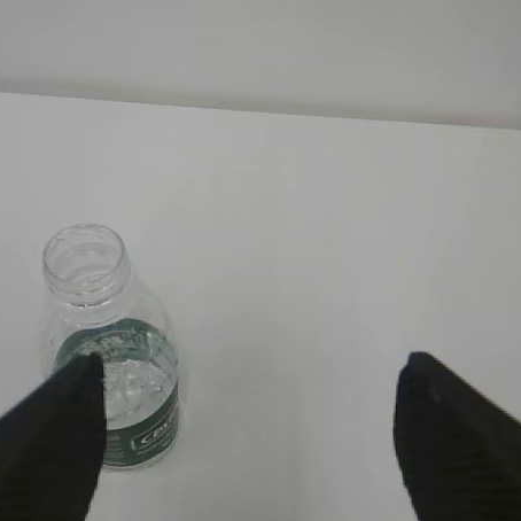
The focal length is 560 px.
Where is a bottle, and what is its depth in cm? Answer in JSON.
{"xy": [103, 312], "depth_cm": 21.7}
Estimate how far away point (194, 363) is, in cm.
36.6
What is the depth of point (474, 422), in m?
0.089
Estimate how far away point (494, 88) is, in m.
0.517
